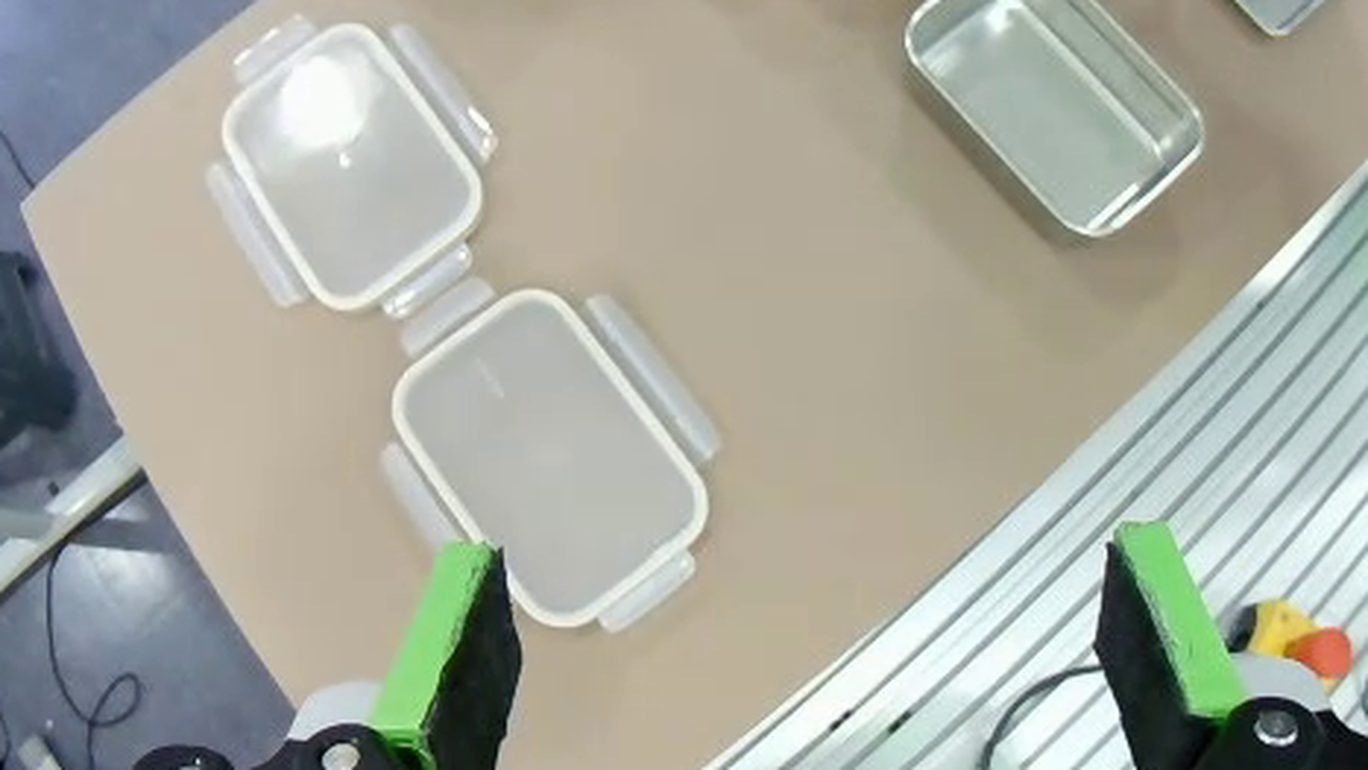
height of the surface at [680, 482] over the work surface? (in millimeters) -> It's 0 mm up.
